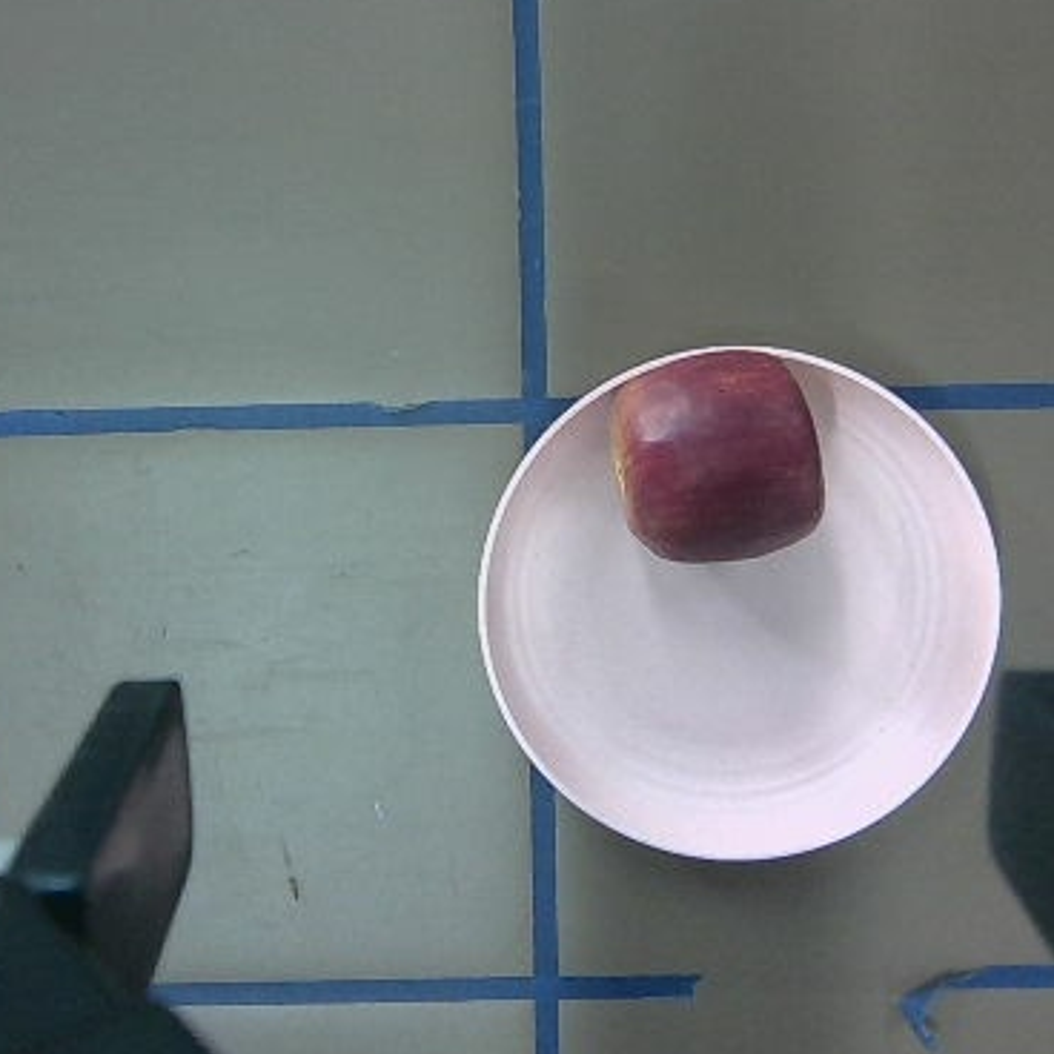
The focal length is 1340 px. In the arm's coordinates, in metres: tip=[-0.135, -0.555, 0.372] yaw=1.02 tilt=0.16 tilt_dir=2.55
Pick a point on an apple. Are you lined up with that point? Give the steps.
Apple: at (717, 462)
Going straight down, the gripper lands at: (538, 446)
Offset right in the picture: about 0.060 m
Offset up in the picture: about -0.002 m
Picture right, in the arm's axes = (cos(yaw), sin(yaw)) = (cos(1.02), sin(1.02)) = (0.523, 0.852)
Picture up, in the arm's axes = (-sin(yaw), cos(yaw)) = (-0.852, 0.523)
Move = offset right * picture right + offset up * picture up = 0.060 * (0.523, 0.852) + (-0.002) * (-0.852, 0.523) = (0.033, 0.050) m
Goal = tip + move = (-0.135, -0.555) + (0.033, 0.050) = (-0.102, -0.505) m
Distance to move = sqrt(0.033^2 + 0.050^2) = 0.060 m
Lined up (within 0.02 m)? 0.060 >= 0.02, so no
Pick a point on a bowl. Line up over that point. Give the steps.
Bowl: at (743, 708)
Going straight down, the gripper lands at: (538, 446)
Offset right in the picture: about 0.081 m
Offset up in the picture: about -0.109 m
Picture right, in the arm's axes = (cos(yaw), sin(yaw)) = (cos(1.02), sin(1.02)) = (0.523, 0.852)
Picture up, in the arm's axes = (-sin(yaw), cos(yaw)) = (-0.852, 0.523)
Move = offset right * picture right + offset up * picture up = 0.081 * (0.523, 0.852) + (-0.109) * (-0.852, 0.523) = (0.135, 0.012) m
Goal = tip + move = (-0.135, -0.555) + (0.135, 0.012) = (0.000, -0.543) m
Distance to move = sqrt(0.135^2 + 0.012^2) = 0.136 m
Lined up to begin with (within 0.02 m)? 0.136 >= 0.02, so no
